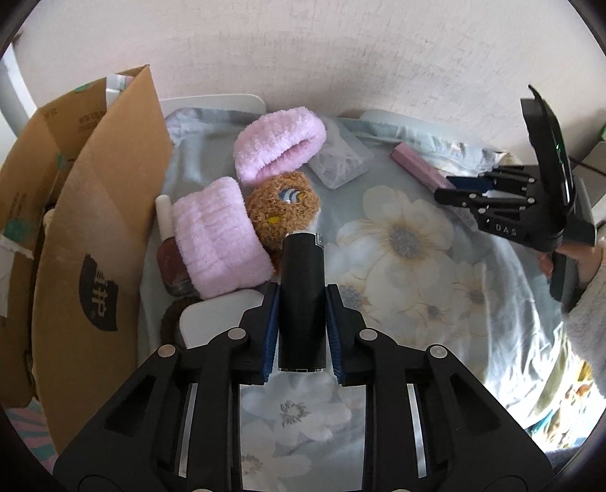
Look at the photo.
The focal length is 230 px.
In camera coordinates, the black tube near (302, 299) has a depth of 10.9 centimetres.
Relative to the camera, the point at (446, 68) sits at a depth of 16.9 centimetres.
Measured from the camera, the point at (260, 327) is 8.8 centimetres away.
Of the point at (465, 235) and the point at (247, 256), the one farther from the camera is the point at (465, 235).
